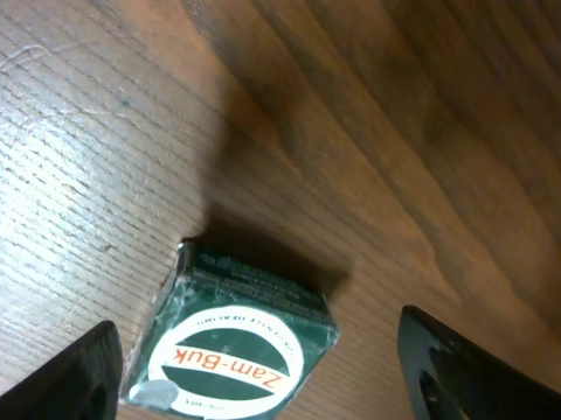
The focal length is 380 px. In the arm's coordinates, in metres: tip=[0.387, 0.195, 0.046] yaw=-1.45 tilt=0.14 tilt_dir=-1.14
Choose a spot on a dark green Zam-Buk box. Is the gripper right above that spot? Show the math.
Dark green Zam-Buk box: at (241, 334)
Where the gripper would land: (236, 279)
Offset right in the picture: about 0.001 m
Offset up in the picture: about -0.018 m
Picture right, in the arm's axes = (cos(yaw), sin(yaw)) = (cos(-1.45), sin(-1.45)) = (0.121, -0.993)
Picture up, in the arm's axes = (-sin(yaw), cos(yaw)) = (0.993, 0.121)
Move = offset right * picture right + offset up * picture up = 0.001 * (0.121, -0.993) + (-0.018) * (0.993, 0.121) = (-0.018, -0.003) m
New position = tip + move = (0.387, 0.195) + (-0.018, -0.003) = (0.369, 0.192) m
Length of the move = sqrt((-0.018)^2 + (-0.003)^2) = 0.018 m
Lined up (within 0.02 m)? 0.018 < 0.02, so yes
